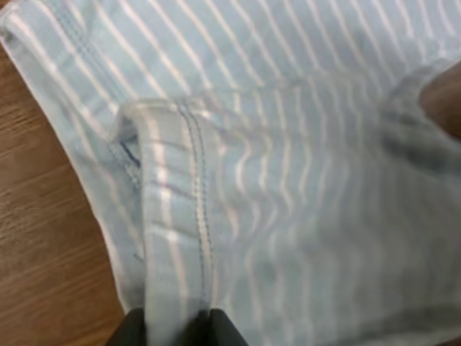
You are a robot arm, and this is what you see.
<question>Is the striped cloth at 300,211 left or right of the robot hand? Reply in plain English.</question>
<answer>To line up with the striped cloth at 300,211, the gripper must shift right.</answer>
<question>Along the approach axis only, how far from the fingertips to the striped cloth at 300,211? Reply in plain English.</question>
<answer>Measured along the approach axis, the fingertips are short of the striped cloth at 300,211 by 0.084 m.</answer>
